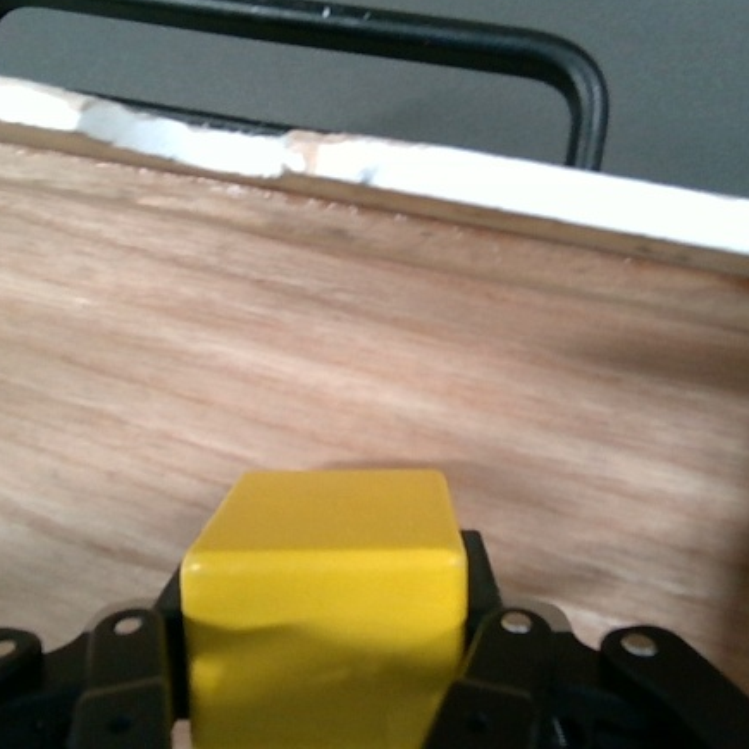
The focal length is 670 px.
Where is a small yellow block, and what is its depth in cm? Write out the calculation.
Pixel: (324, 577)
Edge pixels: (183, 609), (465, 609)
Size in pixels = 465 - 183 = 282 px
True size ~ 4.7 cm
Depth = focal length * true size / size in pixels = 670 * 4.7 / 282 = 11.2 cm
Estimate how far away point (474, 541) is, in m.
0.151
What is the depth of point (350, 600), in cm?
11.1
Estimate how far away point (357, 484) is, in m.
0.144
